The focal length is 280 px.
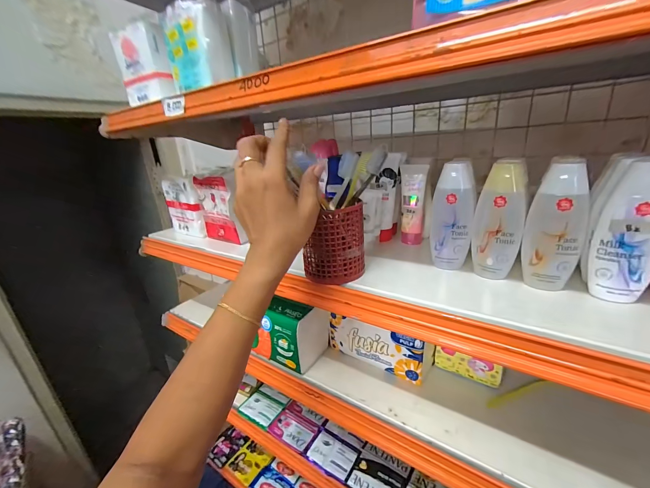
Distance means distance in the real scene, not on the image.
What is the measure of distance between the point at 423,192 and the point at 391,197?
53 mm

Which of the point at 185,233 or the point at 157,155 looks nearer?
the point at 185,233

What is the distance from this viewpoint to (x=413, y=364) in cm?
43.1

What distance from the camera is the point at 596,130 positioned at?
17.91 inches

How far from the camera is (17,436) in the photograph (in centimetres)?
75.9

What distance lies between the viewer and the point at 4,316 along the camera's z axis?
949mm

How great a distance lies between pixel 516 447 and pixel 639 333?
20.0cm

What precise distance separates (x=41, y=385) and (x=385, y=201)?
4.993ft

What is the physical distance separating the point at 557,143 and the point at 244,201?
1.784ft

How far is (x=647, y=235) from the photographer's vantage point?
0.835 feet

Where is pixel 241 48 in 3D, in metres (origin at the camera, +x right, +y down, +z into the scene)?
(-0.136, -0.320, 0.462)

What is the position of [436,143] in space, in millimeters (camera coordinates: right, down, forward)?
(233, -210, 590)

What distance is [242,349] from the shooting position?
26.8cm

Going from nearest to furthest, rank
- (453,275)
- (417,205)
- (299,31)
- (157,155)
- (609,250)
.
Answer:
(609,250) < (453,275) < (417,205) < (299,31) < (157,155)

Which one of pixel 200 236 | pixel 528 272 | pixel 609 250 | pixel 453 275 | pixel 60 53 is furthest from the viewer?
pixel 60 53

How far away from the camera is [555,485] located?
334mm

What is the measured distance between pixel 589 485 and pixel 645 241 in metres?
0.289

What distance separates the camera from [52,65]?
968mm

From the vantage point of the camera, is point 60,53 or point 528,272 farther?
point 60,53

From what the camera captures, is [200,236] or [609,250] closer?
[609,250]

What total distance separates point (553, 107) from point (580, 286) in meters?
0.331

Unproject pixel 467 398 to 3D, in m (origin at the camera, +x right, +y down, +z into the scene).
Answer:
(0.298, 0.323, 0.589)

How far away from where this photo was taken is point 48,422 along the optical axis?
1.123 metres
